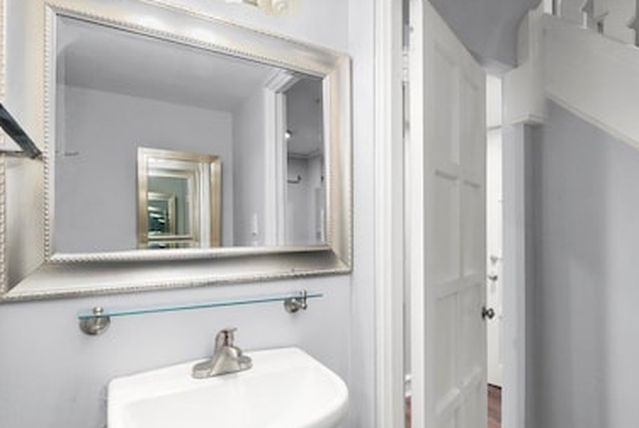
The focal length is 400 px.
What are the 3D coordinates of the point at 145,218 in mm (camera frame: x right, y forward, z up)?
(-452, 1116, -18)

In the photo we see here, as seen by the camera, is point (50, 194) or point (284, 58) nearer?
point (50, 194)

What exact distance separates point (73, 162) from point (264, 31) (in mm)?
647

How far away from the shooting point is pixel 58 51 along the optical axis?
1.05 meters

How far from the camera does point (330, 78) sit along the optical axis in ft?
4.48

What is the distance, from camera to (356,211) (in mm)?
1355

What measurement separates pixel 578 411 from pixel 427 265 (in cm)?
122

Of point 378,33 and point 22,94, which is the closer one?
point 22,94

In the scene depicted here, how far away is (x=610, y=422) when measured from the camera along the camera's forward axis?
149cm

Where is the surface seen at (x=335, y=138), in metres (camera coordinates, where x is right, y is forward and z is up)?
(0.07, 1.36, 0.25)

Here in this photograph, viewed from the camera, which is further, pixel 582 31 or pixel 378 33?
pixel 582 31

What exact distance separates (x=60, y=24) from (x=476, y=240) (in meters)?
1.46

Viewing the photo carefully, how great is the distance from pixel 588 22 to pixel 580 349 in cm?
152

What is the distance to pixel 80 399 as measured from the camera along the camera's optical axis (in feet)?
3.28

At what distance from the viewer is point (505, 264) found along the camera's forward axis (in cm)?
186

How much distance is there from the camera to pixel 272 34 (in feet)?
4.21

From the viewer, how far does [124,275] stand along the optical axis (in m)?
1.06

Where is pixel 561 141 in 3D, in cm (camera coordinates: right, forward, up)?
(114, 175, 33)

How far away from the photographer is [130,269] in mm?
1072

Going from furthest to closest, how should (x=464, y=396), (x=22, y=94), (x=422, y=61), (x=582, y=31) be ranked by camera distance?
1. (x=582, y=31)
2. (x=464, y=396)
3. (x=422, y=61)
4. (x=22, y=94)

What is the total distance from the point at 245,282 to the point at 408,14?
106 cm

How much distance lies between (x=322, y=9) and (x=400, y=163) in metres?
0.59

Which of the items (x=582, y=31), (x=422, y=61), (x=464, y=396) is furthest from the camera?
(x=582, y=31)
